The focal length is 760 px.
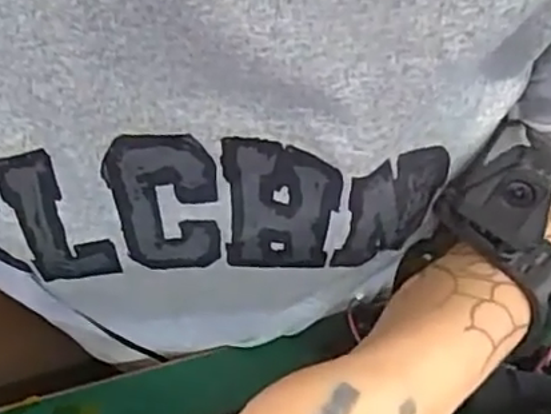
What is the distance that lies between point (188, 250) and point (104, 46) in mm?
103

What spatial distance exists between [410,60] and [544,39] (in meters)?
0.047

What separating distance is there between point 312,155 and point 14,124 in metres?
0.105

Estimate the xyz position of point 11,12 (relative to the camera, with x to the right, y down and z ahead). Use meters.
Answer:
(-0.079, -0.058, 0.226)

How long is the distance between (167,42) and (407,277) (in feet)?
0.500

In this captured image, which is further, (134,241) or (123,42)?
(134,241)

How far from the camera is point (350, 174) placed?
269 mm

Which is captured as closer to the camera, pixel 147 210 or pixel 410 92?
pixel 410 92

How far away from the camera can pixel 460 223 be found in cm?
30.6

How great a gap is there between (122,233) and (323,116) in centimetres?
9.5

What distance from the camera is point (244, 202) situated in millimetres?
291

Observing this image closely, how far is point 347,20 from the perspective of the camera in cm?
23.8

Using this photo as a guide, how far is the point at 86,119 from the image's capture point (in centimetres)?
25.7

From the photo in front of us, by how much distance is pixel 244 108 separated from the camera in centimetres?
26.3

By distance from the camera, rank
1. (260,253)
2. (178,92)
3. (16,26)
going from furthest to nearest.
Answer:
(260,253), (178,92), (16,26)

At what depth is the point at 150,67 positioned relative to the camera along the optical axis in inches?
9.71

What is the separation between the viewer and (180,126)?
266 mm

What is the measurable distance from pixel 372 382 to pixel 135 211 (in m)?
0.112

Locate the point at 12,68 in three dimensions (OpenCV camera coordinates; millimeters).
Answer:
(-85, -45, 241)

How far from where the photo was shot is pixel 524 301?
0.301m

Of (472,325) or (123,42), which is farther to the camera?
(472,325)

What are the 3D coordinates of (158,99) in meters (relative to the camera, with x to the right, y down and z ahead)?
(-0.040, -0.036, 0.257)

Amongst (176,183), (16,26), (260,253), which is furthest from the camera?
(260,253)
